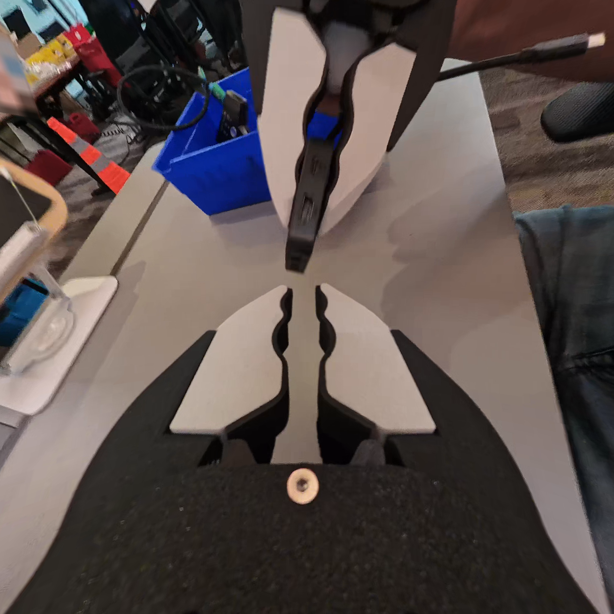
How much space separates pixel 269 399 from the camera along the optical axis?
6.9 centimetres

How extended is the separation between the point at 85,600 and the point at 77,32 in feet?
12.177

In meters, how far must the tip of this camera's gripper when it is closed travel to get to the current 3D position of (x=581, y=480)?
0.300

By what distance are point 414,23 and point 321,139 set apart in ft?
0.202

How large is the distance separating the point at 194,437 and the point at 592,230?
0.442 m

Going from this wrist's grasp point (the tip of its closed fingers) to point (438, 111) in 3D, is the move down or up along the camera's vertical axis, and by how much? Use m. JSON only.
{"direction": "up", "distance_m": 0.263}

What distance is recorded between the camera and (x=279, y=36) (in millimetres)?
116

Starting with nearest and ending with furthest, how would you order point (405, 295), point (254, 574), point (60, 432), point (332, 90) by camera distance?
point (254, 574), point (332, 90), point (405, 295), point (60, 432)

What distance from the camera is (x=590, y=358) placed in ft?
0.831

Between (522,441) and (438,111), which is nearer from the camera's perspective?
(522,441)

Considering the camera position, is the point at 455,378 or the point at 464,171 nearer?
the point at 455,378

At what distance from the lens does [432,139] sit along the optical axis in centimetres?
33.8

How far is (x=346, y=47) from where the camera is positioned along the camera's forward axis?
0.133 meters

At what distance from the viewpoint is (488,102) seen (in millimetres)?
1303

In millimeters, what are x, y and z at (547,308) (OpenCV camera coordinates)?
(278, 2, 298)

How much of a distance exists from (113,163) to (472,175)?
6.752ft

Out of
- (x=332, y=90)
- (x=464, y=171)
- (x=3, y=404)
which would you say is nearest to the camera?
(x=332, y=90)

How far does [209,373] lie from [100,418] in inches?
13.45

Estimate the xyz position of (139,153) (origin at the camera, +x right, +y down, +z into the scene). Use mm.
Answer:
(-1785, -1642, 2746)

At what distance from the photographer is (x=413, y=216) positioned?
29.2 centimetres

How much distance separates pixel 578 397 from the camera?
25.0 centimetres

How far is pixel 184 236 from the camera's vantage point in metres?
0.438

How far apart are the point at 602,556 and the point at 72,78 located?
3566 mm

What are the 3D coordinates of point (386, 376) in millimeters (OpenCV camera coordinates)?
(24, 21, 76)

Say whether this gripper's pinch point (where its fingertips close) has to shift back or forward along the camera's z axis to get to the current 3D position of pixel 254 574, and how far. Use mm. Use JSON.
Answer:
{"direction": "back", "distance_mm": 104}

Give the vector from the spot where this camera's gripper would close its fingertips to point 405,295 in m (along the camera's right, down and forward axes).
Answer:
(0.098, -0.001, 0.108)

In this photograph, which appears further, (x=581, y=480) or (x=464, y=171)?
(x=464, y=171)
